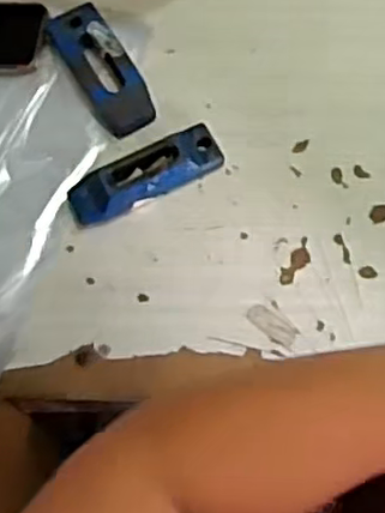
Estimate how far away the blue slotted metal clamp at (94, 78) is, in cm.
70.2
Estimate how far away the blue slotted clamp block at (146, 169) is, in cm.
65.6
